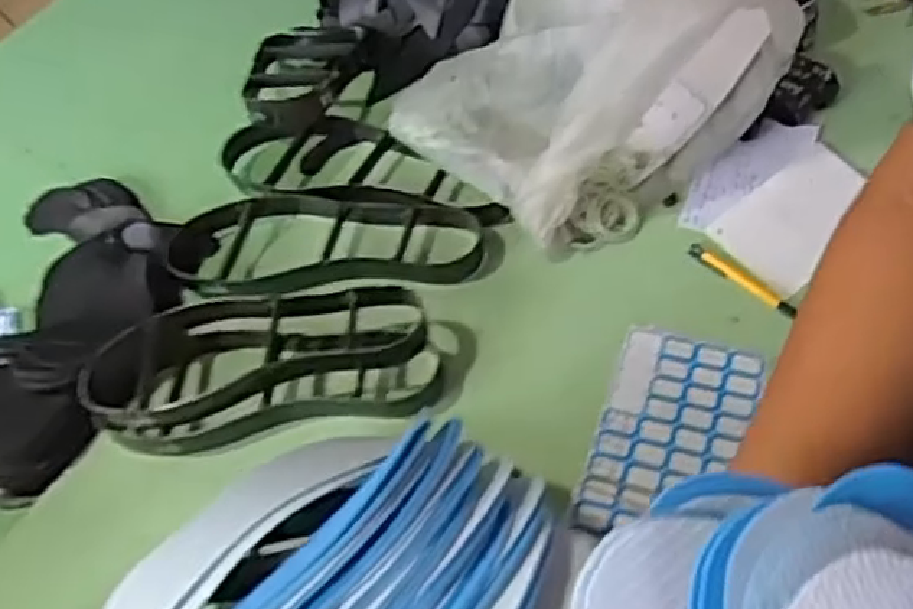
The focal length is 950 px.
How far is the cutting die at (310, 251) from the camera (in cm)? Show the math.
Endpoints: (167, 251), (487, 232)
Physical size ≈ 30.5 cm
Size in pixels = sqrt((487 - 167)^2 + (251 - 232)^2) = 321 px
Distance from the camera = focal length * physical size / size in pixels = 950 * 30.5 / 321 = 90.3 cm
